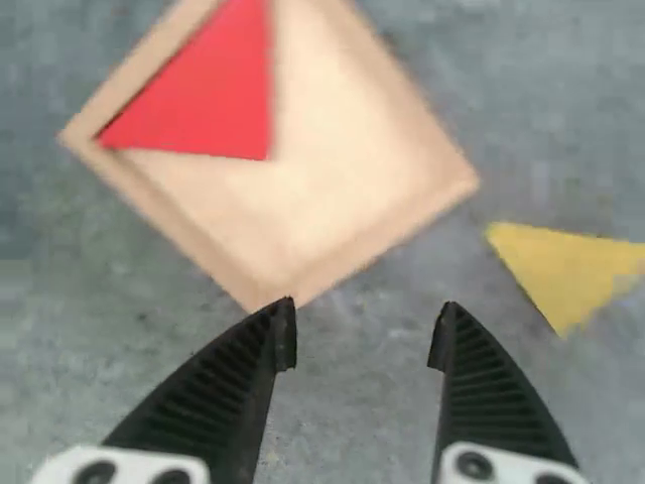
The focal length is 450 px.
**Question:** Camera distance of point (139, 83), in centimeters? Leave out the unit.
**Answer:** 17

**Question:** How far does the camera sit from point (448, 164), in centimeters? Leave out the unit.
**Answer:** 19

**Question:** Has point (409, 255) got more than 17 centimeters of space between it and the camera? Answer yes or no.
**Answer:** yes

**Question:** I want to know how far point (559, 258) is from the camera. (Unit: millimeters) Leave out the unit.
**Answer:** 207

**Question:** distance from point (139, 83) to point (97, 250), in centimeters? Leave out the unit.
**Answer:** 9

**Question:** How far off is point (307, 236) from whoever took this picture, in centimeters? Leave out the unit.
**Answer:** 21

